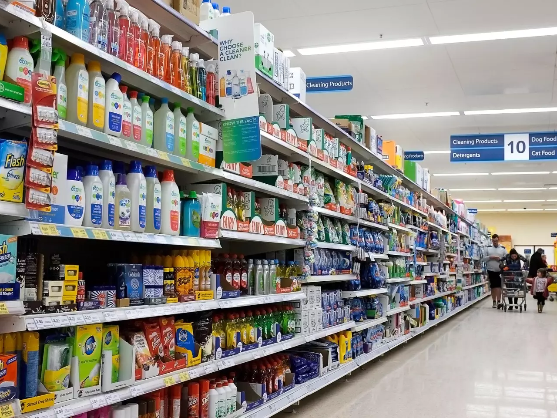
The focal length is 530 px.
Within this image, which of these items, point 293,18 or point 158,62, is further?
point 293,18

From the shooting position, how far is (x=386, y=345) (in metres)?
6.47

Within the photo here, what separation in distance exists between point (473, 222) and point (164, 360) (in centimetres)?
1622

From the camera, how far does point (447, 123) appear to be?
11027 millimetres

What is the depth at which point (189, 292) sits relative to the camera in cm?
282

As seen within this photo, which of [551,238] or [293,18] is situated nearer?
[293,18]

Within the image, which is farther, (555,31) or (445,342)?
(445,342)

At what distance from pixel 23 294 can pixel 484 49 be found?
6907mm

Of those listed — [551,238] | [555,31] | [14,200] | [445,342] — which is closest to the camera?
[14,200]

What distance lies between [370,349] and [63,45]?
15.7 ft

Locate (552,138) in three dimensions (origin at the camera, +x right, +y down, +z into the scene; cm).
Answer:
(544, -140, 1042)

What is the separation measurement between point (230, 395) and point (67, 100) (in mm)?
1861

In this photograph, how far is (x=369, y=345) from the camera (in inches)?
232

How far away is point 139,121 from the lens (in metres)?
2.54

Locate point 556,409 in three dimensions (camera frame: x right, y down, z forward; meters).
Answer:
(2.29, 1.65, 4.33)

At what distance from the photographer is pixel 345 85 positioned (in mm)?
7758

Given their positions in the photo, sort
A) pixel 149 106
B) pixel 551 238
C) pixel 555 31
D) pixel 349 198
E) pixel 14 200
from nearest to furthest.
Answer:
1. pixel 14 200
2. pixel 149 106
3. pixel 349 198
4. pixel 555 31
5. pixel 551 238

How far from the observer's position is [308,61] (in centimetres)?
795

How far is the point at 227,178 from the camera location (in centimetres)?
321

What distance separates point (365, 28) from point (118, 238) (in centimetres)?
537

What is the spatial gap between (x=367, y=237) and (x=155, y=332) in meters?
3.81

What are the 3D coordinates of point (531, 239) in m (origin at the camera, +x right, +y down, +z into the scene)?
(13.93, 1.69, 29.03)

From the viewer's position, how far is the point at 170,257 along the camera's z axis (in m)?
2.79
